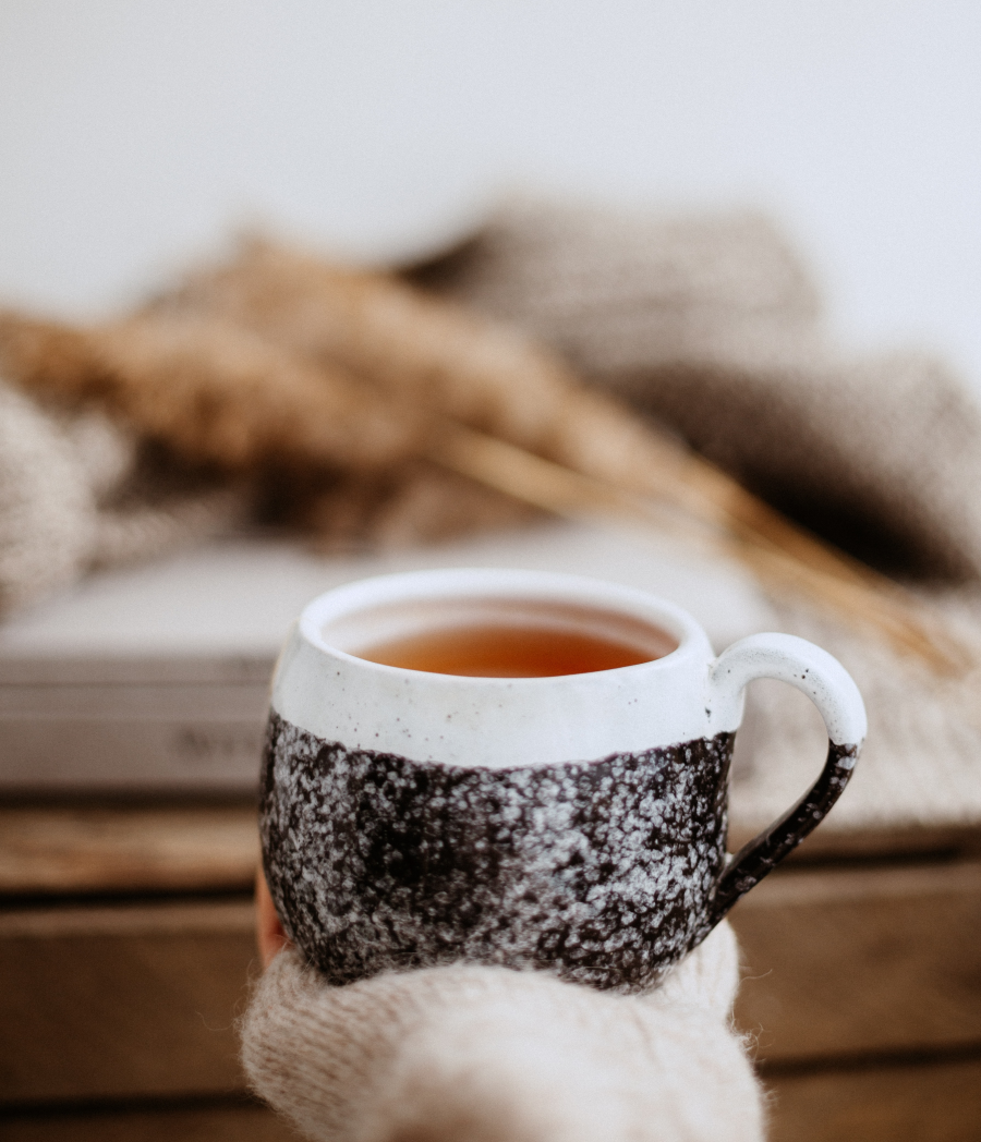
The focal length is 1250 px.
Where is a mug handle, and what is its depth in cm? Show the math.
Position in the image: (838, 760)
Edges: (713, 926), (802, 639)
Span in pixels = √((802 − 713)² + (926 − 639)²) = 300 px
Physical span ≈ 6.3 cm
Depth = focal length × physical span ÷ span in pixels = 1250 × 6.3 ÷ 300 = 26.2 cm
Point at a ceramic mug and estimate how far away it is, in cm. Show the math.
Position in the image: (521, 785)
Edges: (261, 803), (855, 762)
Span in pixels = √((855 − 261)² + (803 − 762)²) = 595 px
Physical span ≈ 11.9 cm
Depth = focal length × physical span ÷ span in pixels = 1250 × 11.9 ÷ 595 = 25.0 cm
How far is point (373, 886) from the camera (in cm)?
24.8
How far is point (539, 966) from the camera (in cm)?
25.0
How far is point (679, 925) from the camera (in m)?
0.263
